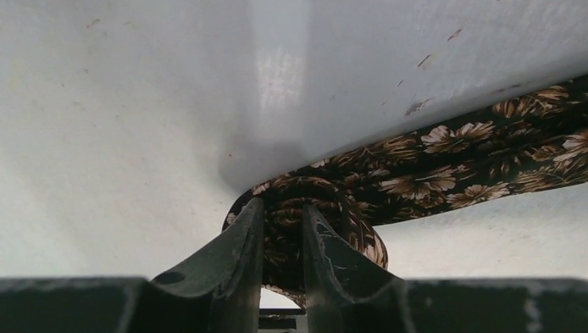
(1) Work out whether point 482,89 or point 270,243 is the more distant one.
Solution: Point 270,243.
(2) please estimate depth for point 474,117
Use cm. Roughly is fine.
Solution: 13 centimetres from the camera.
(3) Would you say point 489,49 lies more than 4.7 centimetres from where the camera is?
Solution: yes
(4) distance camera point 415,90
Use cm. Roughly is fine.
Solution: Its depth is about 12 centimetres.
(5) what depth is point 12,104 at
Use cm. Roughly is fine.
Solution: That's 12 centimetres.
(6) Camera distance of point 261,79? Use cm. Roughly is fine.
Solution: Point 261,79 sits about 12 centimetres away.
